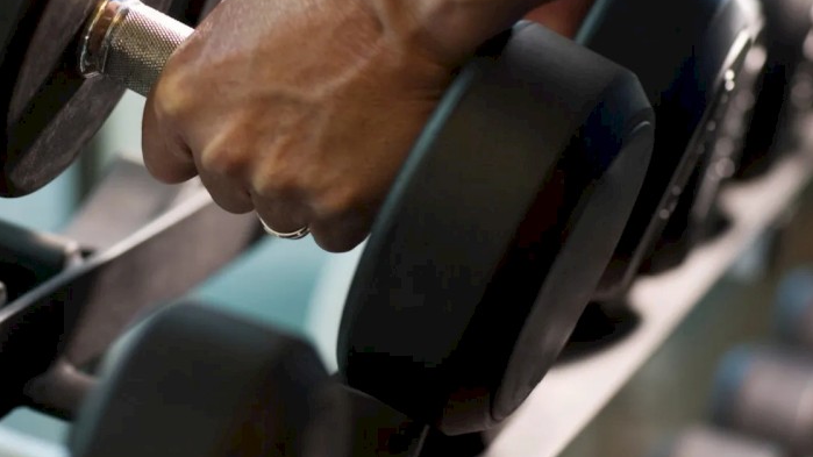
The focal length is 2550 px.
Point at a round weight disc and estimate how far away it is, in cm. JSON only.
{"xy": [494, 231], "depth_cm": 87.6}
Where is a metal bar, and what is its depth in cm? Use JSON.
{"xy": [586, 379], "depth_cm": 111.0}
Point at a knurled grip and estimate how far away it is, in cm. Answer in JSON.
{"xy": [129, 40], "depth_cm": 96.7}
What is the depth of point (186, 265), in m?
1.191
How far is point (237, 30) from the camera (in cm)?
93.6
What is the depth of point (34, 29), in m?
0.937
